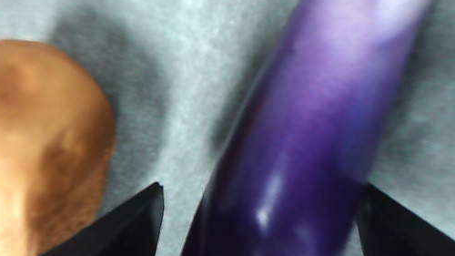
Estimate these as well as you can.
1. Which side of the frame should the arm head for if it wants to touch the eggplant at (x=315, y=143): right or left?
Right.
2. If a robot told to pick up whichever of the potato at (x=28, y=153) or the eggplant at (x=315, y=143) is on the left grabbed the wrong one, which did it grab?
The eggplant.
